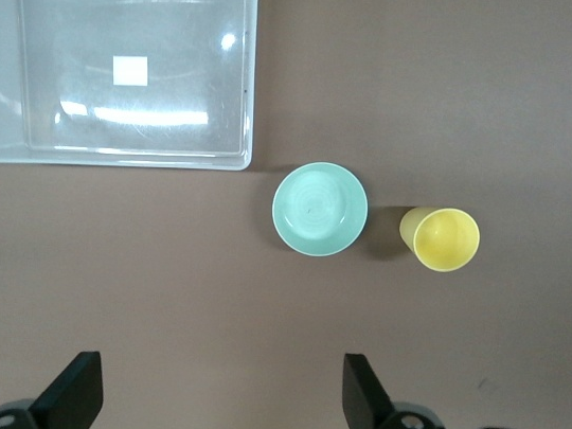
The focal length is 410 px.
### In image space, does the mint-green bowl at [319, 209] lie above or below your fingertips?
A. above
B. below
A

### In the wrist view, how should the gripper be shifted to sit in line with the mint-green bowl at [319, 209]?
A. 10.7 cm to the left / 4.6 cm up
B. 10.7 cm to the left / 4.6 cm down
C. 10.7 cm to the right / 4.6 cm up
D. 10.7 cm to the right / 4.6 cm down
C

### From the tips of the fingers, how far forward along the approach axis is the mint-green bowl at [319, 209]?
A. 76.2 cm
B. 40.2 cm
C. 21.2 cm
B

